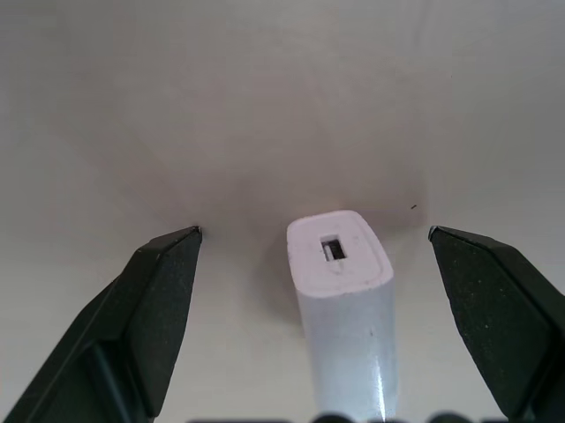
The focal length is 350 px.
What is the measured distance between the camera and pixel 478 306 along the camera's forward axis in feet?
0.259

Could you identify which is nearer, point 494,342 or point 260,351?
point 494,342

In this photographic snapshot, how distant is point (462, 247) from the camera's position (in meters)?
0.086

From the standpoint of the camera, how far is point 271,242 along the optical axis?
10.5cm

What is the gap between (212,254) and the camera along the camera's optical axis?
106 mm

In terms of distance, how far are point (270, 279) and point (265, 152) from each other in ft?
0.140

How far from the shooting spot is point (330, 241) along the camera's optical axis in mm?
91

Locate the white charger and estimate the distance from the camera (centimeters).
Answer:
[339, 283], 8.1 centimeters

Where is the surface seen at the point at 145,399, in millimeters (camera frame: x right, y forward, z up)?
(-26, 65, -36)

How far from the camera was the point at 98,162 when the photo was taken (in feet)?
0.291

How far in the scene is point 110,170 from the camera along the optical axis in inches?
3.55

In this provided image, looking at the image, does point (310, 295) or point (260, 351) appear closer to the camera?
point (310, 295)

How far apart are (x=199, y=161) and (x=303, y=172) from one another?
2.8 cm

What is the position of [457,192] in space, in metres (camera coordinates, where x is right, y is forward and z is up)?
(0.050, 0.099, 0.006)

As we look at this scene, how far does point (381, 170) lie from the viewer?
0.095 metres

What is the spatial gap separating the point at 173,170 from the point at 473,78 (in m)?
0.079

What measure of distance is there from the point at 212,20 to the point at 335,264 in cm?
6.3
